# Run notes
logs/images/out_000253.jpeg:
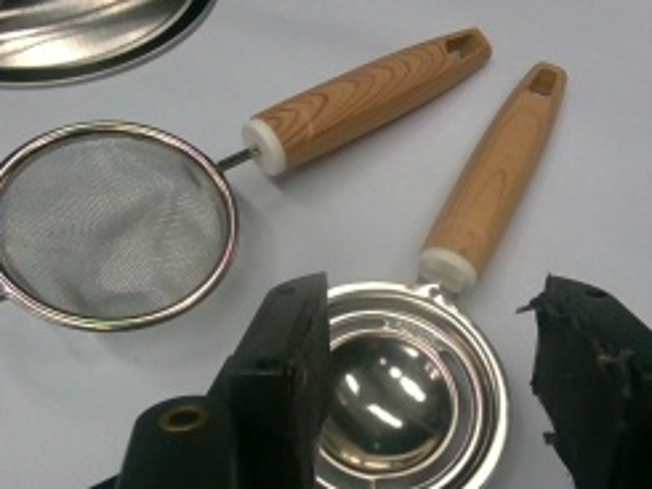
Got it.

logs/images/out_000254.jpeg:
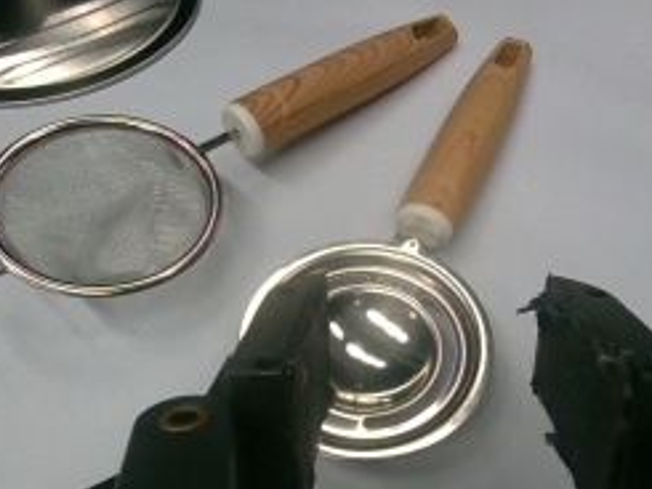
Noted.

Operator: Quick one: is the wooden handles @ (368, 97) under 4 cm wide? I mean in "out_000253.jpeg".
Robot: yes
